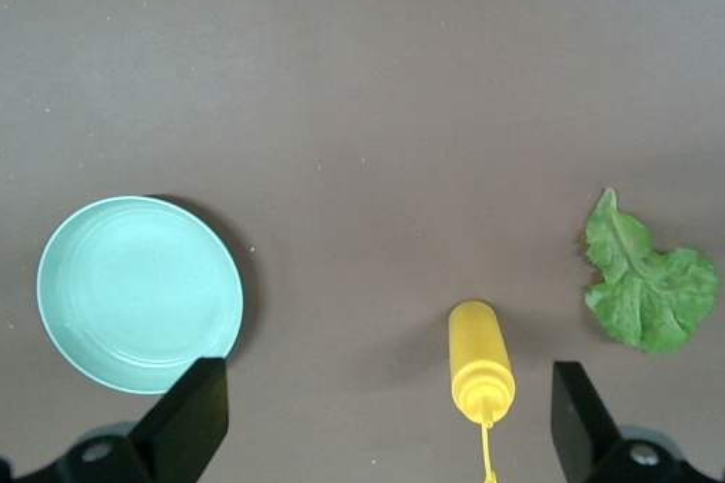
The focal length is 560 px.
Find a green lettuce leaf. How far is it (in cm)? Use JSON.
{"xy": [651, 299], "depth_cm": 53.3}
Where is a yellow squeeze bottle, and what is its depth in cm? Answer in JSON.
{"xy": [482, 385], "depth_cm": 40.4}
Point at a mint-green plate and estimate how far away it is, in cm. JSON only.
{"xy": [139, 295], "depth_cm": 54.3}
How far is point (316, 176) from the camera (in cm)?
53.0
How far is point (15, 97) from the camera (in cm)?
52.4
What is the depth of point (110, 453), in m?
0.105
